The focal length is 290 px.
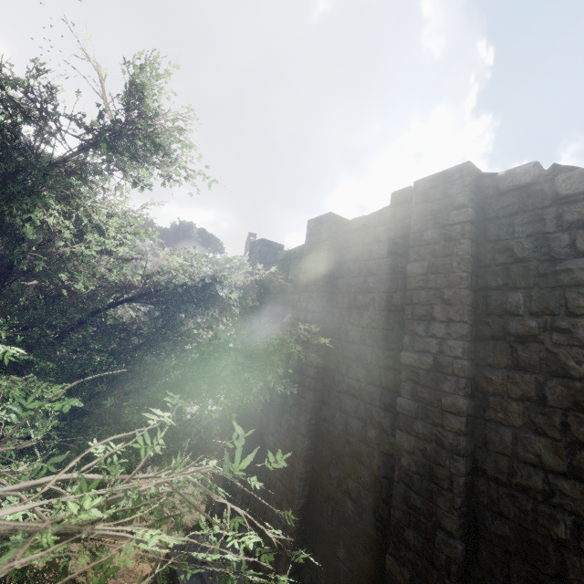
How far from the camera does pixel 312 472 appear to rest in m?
8.51

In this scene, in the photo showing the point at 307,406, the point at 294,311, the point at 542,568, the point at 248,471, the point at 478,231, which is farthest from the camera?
the point at 248,471

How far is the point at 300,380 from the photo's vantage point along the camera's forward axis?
30.0 ft

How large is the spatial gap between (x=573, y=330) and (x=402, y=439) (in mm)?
3515

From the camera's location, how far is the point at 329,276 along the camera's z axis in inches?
367

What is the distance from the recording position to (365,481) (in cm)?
699

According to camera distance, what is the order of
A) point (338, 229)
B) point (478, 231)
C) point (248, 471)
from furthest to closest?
point (248, 471) → point (338, 229) → point (478, 231)

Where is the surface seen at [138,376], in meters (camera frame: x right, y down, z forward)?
(-1.90, 1.04, 3.61)

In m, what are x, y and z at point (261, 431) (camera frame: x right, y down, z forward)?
(-1.17, 5.32, 11.16)

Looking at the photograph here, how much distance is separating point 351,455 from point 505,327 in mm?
4788

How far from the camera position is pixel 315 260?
9.72 meters

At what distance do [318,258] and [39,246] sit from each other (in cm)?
694

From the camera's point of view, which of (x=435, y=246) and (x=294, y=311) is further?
(x=294, y=311)

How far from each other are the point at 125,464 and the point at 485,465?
18.5 ft

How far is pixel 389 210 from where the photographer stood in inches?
315

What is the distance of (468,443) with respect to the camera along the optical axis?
5.18m

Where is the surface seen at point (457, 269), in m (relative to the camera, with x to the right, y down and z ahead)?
(3.26, -0.44, 5.75)

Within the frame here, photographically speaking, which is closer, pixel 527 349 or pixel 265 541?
pixel 527 349

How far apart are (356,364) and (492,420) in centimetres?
332

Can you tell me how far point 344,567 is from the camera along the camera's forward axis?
7.01 m

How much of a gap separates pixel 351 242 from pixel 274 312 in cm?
472

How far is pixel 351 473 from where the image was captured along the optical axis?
24.1ft

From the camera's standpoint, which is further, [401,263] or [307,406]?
[307,406]
